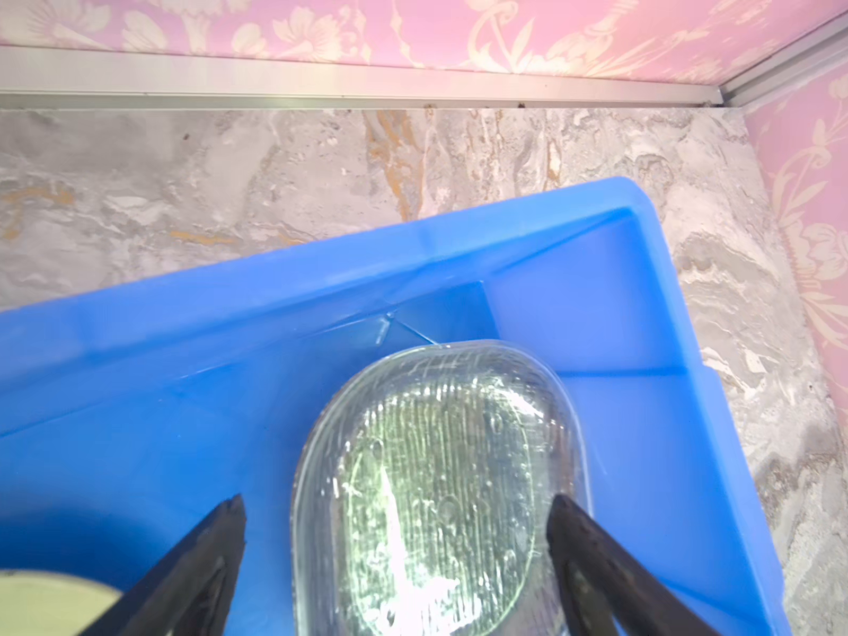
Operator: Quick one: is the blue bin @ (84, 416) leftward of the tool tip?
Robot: yep
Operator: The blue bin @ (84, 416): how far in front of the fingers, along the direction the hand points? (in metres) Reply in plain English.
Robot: Along the tool axis, the blue bin @ (84, 416) sits beyond the tool tip by 0.040 metres.
